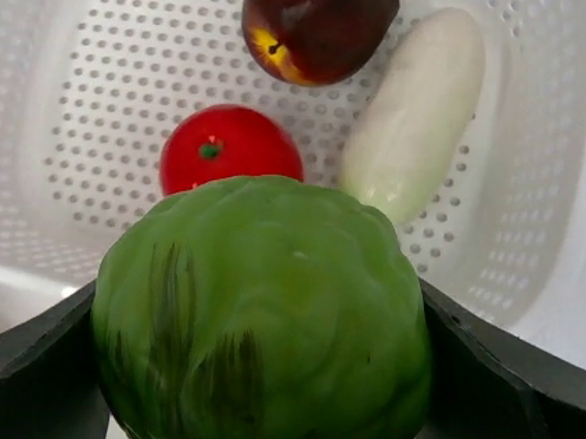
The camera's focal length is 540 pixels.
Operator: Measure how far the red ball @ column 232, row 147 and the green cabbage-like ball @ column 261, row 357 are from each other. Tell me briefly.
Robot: About 18.8 centimetres.
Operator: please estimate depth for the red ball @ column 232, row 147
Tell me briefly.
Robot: 27.1 centimetres, roughly.
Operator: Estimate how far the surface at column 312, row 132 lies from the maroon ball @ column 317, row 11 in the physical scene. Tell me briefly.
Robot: Estimated: 8.3 centimetres.
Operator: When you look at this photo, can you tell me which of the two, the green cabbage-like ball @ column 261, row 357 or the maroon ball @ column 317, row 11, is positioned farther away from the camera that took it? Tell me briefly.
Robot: The maroon ball is more distant.
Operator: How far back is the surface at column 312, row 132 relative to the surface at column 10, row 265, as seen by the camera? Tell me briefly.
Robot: About 6.9 centimetres.
